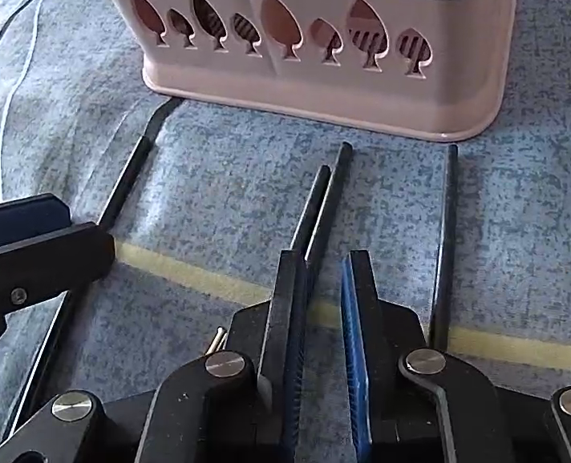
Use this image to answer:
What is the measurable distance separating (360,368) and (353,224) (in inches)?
2.55

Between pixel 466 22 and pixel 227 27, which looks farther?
pixel 227 27

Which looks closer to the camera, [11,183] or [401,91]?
[401,91]

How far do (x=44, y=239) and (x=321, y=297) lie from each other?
0.266ft

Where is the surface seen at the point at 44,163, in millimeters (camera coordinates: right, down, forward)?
(-100, -24, 186)

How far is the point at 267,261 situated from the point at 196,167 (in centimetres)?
4.4

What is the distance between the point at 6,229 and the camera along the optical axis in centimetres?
15.1

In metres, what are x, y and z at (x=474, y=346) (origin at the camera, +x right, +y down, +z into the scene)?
(0.047, 0.031, 0.117)

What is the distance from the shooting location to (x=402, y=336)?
0.302ft

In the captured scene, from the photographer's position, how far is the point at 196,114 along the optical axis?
0.587 ft

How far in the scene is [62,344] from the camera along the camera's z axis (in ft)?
0.483

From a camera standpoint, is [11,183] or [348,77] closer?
[348,77]

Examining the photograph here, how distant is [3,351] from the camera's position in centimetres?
15.1

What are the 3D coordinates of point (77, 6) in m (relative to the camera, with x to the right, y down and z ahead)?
(-0.123, -0.123, 0.244)

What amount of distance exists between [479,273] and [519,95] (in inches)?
2.63

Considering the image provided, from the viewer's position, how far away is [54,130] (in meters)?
0.194

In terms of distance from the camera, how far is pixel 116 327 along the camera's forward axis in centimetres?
14.6

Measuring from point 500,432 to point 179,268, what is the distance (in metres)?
0.108

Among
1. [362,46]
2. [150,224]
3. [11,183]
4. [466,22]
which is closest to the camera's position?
[466,22]

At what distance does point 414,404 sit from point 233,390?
0.030m

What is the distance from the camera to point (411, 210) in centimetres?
14.1

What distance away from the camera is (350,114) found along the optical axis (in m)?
0.159

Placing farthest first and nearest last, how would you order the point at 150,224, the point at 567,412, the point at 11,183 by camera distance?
the point at 11,183 → the point at 150,224 → the point at 567,412
